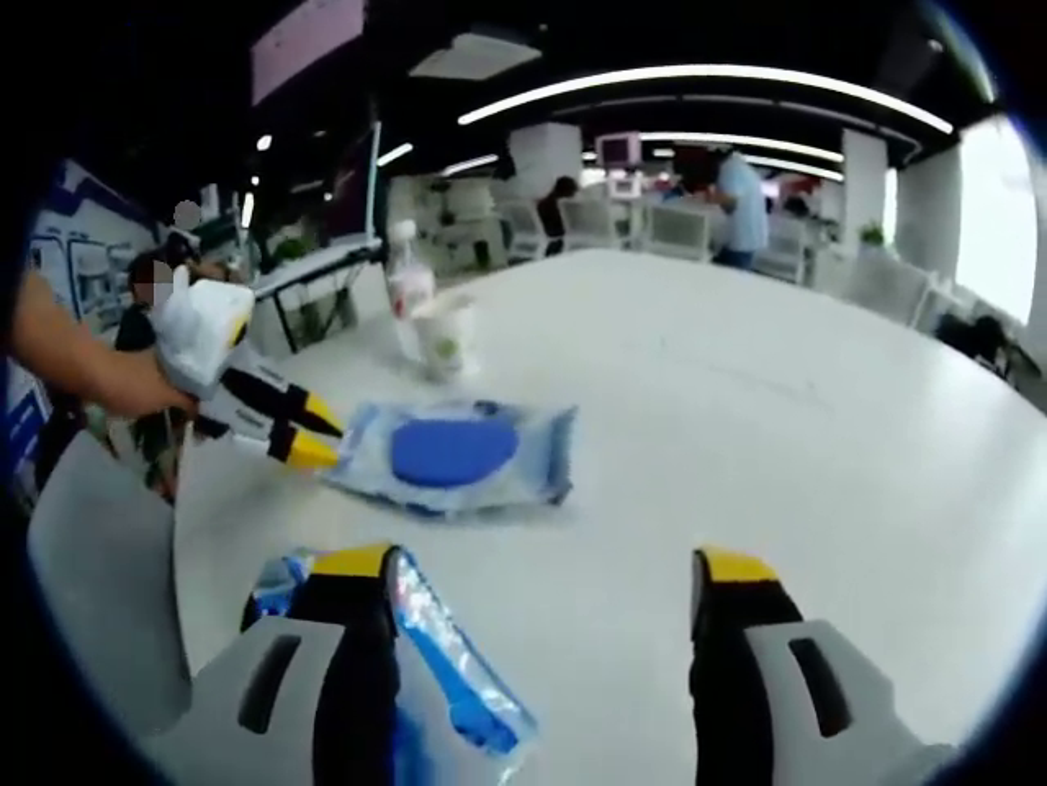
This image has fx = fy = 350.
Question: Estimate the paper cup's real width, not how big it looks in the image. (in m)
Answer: Approximately 0.057 metres

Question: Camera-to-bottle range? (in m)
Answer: Approximately 0.367 metres

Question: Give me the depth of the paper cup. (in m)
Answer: Approximately 0.330 metres

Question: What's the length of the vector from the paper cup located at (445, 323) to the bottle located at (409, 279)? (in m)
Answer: Approximately 0.094 metres

